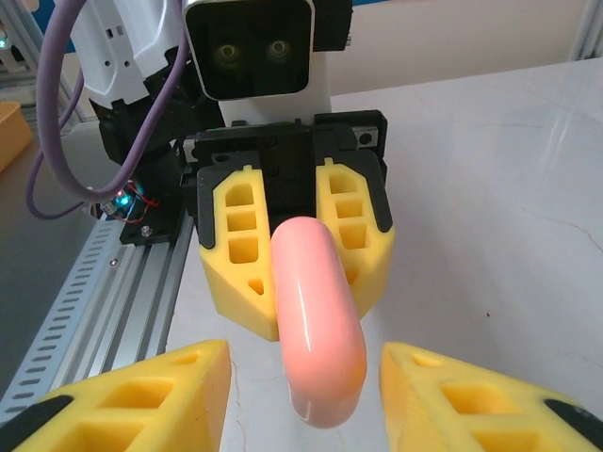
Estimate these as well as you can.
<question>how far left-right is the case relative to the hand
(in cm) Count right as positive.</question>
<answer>0.3</answer>
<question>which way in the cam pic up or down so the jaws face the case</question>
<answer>up</answer>
